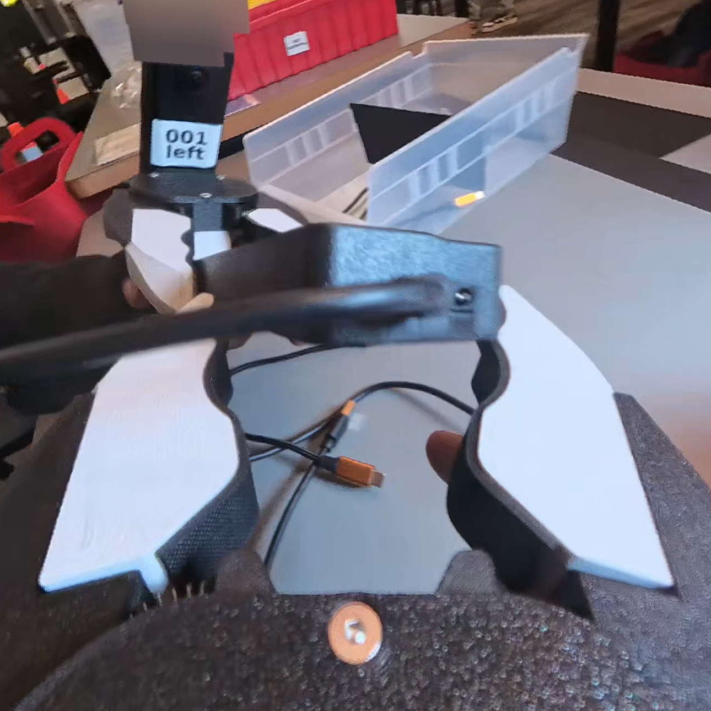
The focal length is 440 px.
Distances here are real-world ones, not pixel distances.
* **pixel column 418, row 388–pixel column 350, row 461 distance:** 2.7 inches
* **nearer item, pixel column 320, row 458 vs pixel column 1, row 179:** Pixel column 320, row 458
* **viewer distance to pixel column 367, row 148:** 20.7 inches
* **point-to-point distance pixel column 367, row 148–pixel column 283, row 374:** 13.2 inches
* **farther target (pixel column 283, row 374, pixel column 211, row 84):** Pixel column 283, row 374
* **sensor-to-pixel column 350, row 461 distance:** 10.3 inches
* **pixel column 418, row 388 camera distance:** 11.6 inches
